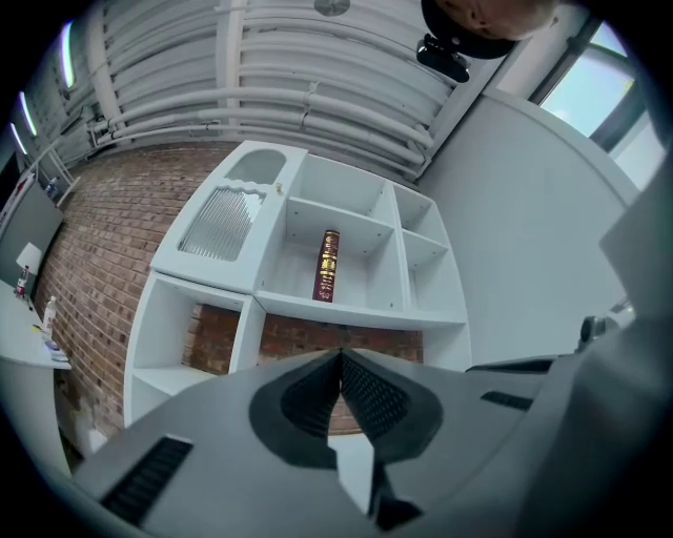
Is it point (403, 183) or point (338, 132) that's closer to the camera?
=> Point (338, 132).
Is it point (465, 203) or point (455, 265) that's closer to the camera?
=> Point (455, 265).
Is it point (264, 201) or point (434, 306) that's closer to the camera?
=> Point (264, 201).
